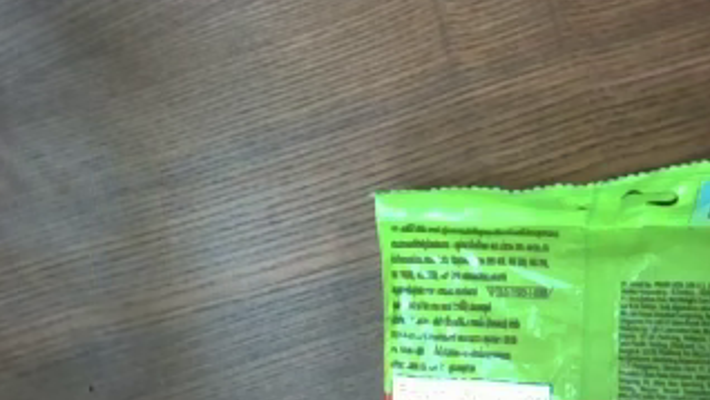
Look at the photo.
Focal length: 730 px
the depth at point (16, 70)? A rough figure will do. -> 27 cm
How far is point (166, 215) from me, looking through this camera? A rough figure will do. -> 27 cm
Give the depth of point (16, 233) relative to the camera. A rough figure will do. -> 28 cm
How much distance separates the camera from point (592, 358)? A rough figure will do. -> 21 cm
